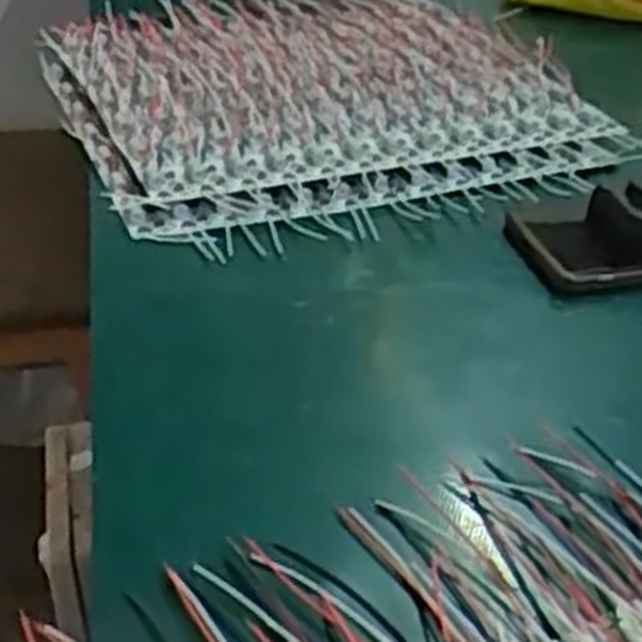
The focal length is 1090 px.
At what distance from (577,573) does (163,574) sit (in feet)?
0.445

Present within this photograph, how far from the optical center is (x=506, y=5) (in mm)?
867

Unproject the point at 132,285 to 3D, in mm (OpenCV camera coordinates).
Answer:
(-86, -16, 505)

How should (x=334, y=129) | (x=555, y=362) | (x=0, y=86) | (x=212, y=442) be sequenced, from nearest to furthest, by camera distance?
(x=212, y=442)
(x=555, y=362)
(x=334, y=129)
(x=0, y=86)

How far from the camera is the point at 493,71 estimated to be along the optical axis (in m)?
0.690

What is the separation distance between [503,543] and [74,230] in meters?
0.571

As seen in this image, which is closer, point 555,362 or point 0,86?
point 555,362

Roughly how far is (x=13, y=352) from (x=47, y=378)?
458mm

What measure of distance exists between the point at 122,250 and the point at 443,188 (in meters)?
0.176

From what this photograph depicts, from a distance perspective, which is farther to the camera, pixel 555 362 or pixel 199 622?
pixel 555 362

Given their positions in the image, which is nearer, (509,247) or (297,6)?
(509,247)

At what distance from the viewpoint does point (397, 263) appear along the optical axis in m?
0.545

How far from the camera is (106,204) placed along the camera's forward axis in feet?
1.857

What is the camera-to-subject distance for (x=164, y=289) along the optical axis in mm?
500

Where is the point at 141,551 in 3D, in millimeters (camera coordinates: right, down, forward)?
(-58, 75, 363)

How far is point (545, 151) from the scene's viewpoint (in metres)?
0.618

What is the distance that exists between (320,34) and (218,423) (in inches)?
16.55

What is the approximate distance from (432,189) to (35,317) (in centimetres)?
39.1

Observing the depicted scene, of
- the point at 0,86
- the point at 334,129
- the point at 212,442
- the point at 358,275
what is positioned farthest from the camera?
the point at 0,86

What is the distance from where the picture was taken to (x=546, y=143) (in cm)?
62.4

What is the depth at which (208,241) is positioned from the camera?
541mm

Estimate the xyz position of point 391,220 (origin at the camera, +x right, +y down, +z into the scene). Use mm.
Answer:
(37, -54, 578)

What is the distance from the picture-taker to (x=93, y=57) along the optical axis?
692mm
